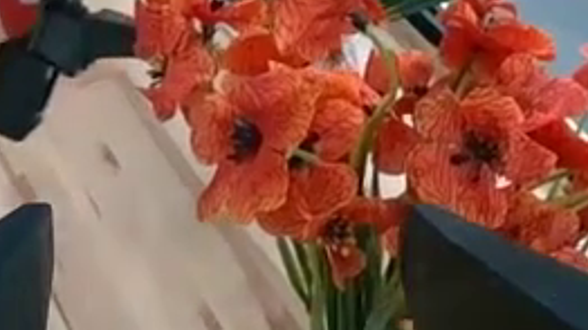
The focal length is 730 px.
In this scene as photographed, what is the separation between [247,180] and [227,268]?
1.099ft

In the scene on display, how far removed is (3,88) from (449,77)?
0.614 ft

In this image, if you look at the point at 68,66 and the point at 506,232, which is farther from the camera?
the point at 68,66

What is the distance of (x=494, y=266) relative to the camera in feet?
0.290

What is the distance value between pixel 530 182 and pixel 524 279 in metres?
0.124

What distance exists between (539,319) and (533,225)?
0.131m

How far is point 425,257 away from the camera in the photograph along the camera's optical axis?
0.103 m

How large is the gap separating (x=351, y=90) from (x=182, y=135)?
1.246 feet

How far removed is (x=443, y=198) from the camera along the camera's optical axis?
20.2 centimetres

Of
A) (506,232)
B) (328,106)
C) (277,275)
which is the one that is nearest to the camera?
(328,106)

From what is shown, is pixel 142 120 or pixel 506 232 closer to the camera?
pixel 506 232

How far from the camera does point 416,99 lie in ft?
0.669

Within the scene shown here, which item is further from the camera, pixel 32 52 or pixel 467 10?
pixel 32 52

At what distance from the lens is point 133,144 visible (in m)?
0.544

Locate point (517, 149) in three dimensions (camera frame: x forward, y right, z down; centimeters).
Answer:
(19.7, 5.6, -0.4)

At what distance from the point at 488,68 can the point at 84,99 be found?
406 mm

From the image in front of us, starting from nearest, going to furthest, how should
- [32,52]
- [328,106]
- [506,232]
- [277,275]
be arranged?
[328,106] < [506,232] < [32,52] < [277,275]

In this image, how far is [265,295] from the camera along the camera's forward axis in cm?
49.6

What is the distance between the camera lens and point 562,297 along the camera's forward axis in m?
0.081

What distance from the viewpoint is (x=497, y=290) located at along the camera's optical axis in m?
0.087

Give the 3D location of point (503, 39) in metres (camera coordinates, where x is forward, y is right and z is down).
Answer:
(0.216, 0.058, -0.036)

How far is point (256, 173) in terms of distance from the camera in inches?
6.92

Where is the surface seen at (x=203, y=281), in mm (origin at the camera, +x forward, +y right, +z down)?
(495, -63, 78)
